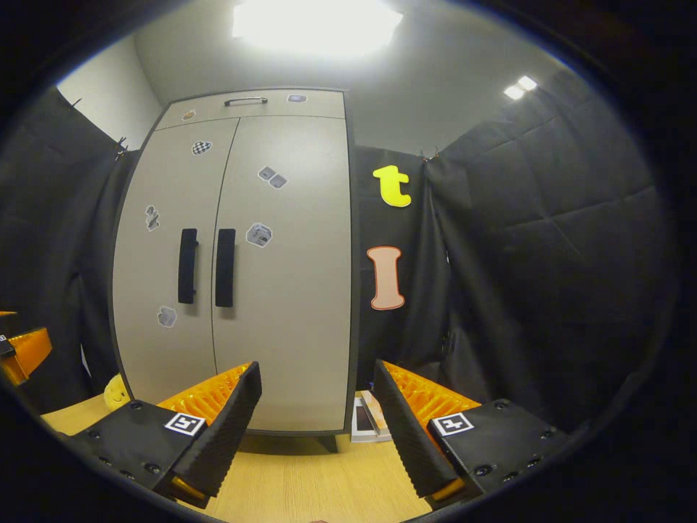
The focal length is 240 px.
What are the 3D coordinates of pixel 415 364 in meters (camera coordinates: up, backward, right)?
(-0.528, -0.958, 0.323)

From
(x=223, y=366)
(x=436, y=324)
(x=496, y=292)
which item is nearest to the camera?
(x=223, y=366)

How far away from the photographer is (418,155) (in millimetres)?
1150

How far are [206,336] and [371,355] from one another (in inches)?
29.74

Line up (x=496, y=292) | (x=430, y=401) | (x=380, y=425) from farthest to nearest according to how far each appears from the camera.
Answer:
1. (x=496, y=292)
2. (x=380, y=425)
3. (x=430, y=401)

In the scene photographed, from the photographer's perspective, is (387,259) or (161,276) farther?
(387,259)

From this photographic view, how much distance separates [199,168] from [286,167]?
203mm

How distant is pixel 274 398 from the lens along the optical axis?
35.6 centimetres

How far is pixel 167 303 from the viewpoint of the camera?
0.357m

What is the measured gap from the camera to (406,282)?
1.023 meters

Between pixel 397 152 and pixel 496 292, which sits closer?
pixel 496 292

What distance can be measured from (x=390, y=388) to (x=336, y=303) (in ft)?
0.967

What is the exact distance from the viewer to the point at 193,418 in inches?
2.22

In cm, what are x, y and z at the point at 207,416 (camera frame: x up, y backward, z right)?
(-7.7, -6.6, -5.8)

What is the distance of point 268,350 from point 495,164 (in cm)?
94.0

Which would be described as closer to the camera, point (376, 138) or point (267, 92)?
point (267, 92)

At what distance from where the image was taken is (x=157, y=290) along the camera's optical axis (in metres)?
0.354

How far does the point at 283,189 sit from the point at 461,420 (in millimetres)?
451

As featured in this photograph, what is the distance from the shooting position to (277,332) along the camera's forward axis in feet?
1.233

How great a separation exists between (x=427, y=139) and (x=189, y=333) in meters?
1.499

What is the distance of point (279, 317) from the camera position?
1.247ft

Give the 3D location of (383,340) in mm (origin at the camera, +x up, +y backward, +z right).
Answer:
(-386, -965, 161)

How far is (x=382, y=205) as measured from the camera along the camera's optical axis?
41.87 inches
